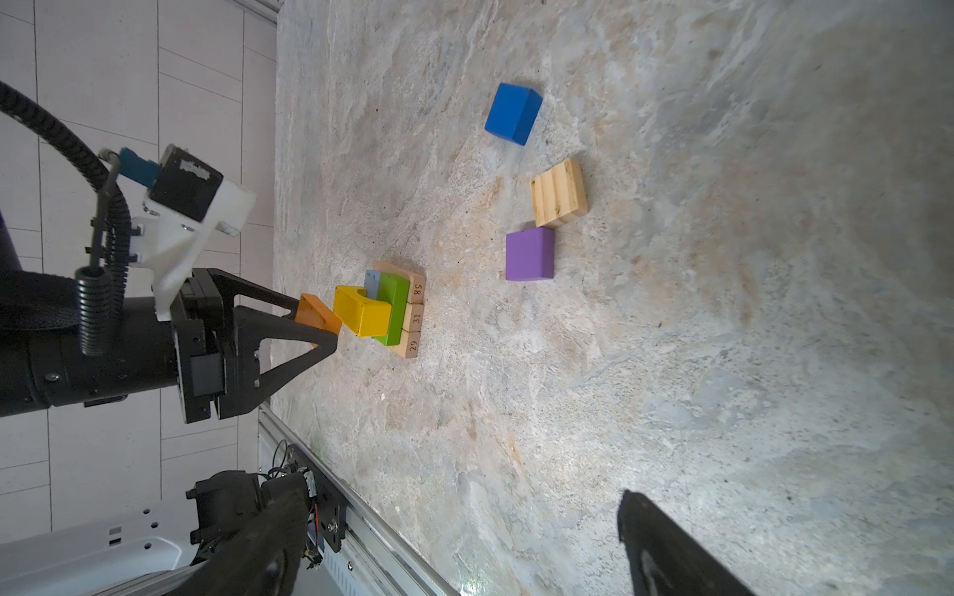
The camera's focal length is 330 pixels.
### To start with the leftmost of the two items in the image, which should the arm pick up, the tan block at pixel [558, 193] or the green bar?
the green bar

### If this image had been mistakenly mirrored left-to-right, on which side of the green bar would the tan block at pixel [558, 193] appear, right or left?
left

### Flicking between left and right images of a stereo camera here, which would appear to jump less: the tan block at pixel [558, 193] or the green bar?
the green bar

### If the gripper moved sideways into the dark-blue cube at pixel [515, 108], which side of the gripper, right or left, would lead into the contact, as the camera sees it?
right

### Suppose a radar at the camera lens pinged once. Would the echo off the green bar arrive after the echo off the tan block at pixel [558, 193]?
yes

